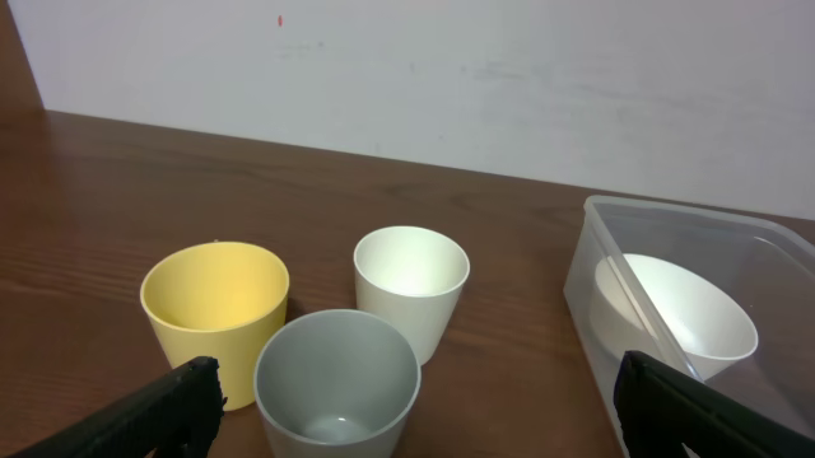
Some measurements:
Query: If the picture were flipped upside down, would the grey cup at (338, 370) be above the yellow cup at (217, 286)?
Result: yes
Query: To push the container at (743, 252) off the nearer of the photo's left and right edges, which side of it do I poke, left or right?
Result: left
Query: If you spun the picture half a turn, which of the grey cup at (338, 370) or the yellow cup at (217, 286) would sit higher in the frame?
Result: the grey cup
